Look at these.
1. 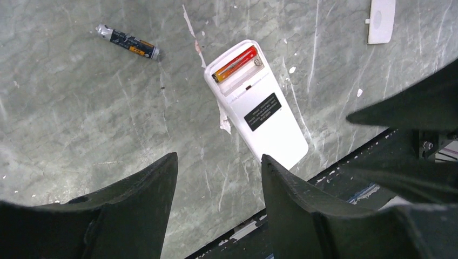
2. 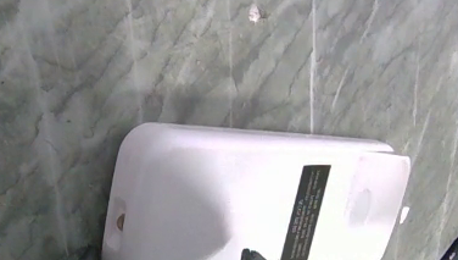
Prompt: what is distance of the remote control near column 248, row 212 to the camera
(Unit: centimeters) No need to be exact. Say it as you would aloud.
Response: Sixteen centimetres.

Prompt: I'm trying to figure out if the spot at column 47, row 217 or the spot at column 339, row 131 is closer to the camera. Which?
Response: The spot at column 47, row 217.

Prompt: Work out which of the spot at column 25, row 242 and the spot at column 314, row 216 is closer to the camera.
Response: The spot at column 25, row 242.

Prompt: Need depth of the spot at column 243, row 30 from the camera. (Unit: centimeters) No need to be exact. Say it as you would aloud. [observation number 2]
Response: Seventeen centimetres.

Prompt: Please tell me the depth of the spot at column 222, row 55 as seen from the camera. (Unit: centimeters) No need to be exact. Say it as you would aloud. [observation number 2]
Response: Seventeen centimetres.

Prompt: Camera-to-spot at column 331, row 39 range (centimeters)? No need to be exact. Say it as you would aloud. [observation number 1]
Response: Twenty-four centimetres.

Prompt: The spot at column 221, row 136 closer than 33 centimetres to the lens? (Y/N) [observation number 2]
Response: Y.

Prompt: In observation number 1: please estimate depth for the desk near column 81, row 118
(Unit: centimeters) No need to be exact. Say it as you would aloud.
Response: Seventeen centimetres.

